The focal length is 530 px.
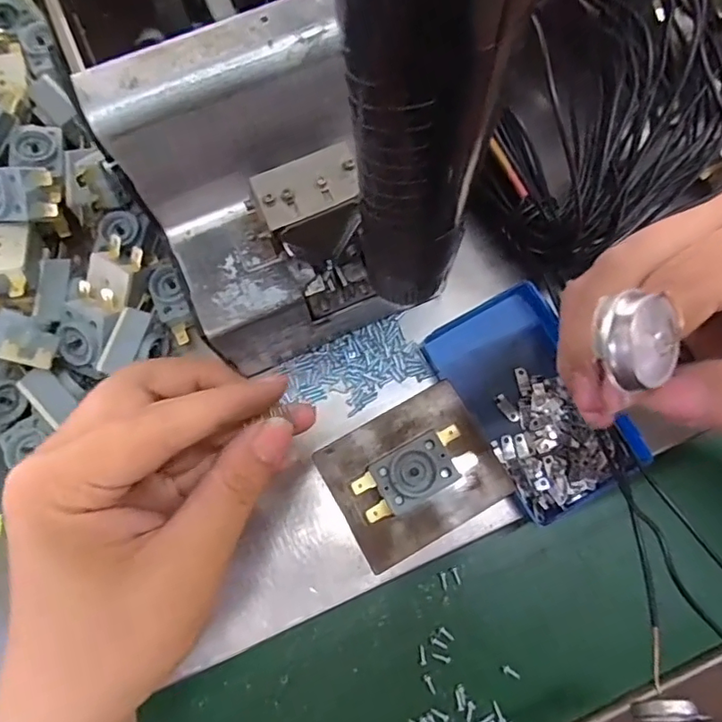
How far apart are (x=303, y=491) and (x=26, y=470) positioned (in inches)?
5.50

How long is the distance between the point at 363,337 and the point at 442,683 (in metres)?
0.187

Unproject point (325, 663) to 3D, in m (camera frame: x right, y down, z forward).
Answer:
(-0.019, 0.159, 0.280)

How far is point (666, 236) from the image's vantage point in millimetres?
168

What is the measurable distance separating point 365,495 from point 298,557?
0.173 feet

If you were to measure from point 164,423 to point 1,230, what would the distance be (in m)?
0.188

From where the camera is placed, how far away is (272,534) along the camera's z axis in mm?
275

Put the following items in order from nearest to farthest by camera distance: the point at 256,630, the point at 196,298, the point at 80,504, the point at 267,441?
the point at 80,504, the point at 267,441, the point at 196,298, the point at 256,630

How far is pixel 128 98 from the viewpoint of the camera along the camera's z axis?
176mm

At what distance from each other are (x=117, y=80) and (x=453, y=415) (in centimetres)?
19.6

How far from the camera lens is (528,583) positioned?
28.7 cm

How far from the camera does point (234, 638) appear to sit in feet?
0.873

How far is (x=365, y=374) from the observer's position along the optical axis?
294 mm

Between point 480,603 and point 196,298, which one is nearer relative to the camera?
point 196,298

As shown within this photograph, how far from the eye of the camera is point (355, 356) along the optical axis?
297mm

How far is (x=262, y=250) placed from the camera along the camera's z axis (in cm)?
23.0

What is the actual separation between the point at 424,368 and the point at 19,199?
22.7 cm

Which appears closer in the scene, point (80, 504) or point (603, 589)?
point (80, 504)

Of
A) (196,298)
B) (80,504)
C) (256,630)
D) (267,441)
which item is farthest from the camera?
(256,630)

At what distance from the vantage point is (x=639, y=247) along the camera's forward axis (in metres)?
0.170

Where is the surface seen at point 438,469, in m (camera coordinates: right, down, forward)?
(0.036, 0.050, 0.248)

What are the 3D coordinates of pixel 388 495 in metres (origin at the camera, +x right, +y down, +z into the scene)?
(0.013, 0.062, 0.247)

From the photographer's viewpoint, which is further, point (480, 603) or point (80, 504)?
point (480, 603)
